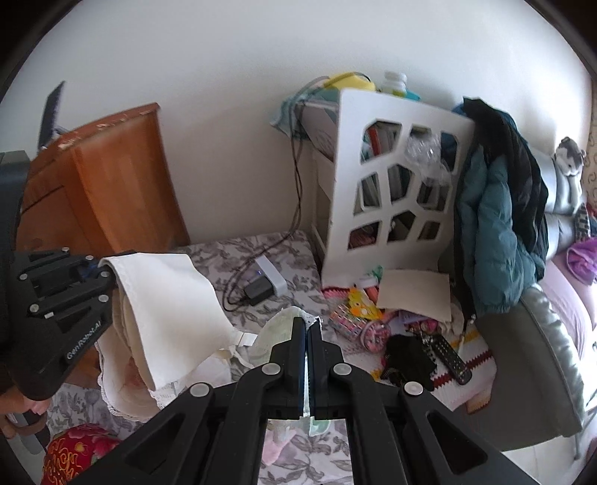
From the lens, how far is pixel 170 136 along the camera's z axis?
509mm

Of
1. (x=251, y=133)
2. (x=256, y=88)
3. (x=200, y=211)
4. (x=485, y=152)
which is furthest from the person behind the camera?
(x=200, y=211)

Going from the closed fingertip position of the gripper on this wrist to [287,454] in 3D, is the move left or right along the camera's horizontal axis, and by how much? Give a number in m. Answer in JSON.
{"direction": "left", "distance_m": 0.029}

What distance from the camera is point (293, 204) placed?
0.736 meters

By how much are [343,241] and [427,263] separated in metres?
0.333

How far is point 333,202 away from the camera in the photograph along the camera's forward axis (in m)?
0.434

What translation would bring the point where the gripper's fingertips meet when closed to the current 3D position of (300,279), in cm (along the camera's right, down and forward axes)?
(-0.6, 0.6, 49.3)

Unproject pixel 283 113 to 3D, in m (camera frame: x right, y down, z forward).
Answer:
(-0.045, -0.355, 0.466)

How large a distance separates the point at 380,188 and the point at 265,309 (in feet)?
1.264

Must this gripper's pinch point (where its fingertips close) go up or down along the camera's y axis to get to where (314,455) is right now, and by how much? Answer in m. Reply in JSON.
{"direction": "down", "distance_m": 0.315}

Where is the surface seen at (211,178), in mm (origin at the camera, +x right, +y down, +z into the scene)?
(-273, -257, 626)

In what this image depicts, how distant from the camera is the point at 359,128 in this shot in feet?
1.157

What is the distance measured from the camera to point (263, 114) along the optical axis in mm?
528

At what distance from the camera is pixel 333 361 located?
8.7 centimetres

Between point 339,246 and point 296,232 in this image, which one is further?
point 296,232

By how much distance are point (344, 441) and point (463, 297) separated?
15.31 inches

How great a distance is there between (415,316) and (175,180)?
0.763 metres

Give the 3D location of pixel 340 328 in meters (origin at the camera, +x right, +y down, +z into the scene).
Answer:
(0.084, 0.143, 0.491)

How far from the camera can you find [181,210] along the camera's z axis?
67.7 centimetres

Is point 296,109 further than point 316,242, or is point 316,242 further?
point 316,242

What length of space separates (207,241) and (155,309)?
0.678 metres

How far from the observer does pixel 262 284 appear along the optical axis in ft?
1.838

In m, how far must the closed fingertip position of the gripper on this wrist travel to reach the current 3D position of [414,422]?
0.086

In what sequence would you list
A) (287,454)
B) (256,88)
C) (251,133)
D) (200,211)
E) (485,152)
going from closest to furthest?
(287,454)
(485,152)
(256,88)
(251,133)
(200,211)

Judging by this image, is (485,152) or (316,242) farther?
(316,242)

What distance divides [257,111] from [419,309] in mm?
647

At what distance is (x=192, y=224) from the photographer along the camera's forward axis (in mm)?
721
